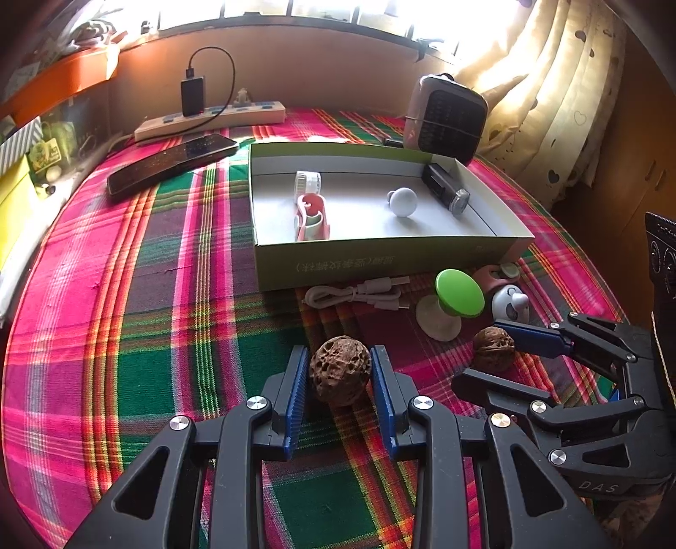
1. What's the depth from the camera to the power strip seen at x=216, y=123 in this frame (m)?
0.314 metres
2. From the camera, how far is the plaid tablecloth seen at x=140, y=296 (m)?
0.130 metres
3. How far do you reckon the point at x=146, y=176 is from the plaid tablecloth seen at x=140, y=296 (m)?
0.153 metres
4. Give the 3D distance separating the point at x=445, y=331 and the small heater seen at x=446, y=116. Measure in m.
0.295 metres
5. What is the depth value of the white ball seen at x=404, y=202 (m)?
0.206 metres
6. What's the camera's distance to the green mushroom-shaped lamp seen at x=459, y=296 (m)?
0.132 metres
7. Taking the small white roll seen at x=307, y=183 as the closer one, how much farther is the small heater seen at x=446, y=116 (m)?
0.087 metres
